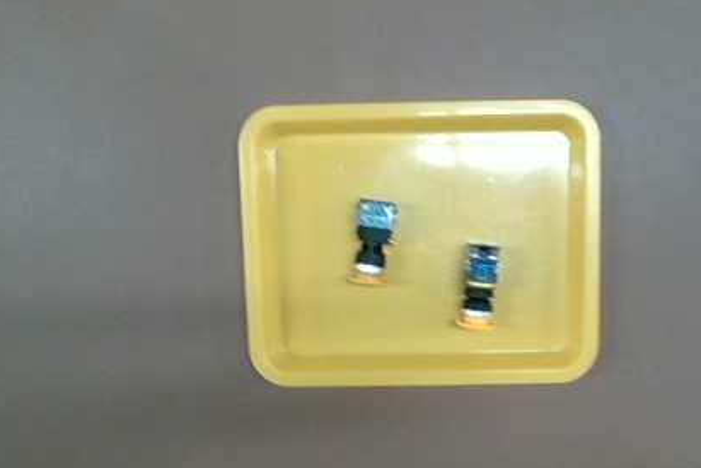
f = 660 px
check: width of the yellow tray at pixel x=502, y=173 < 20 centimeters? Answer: Nope.
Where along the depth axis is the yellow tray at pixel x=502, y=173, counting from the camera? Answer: 0.637 meters from the camera.
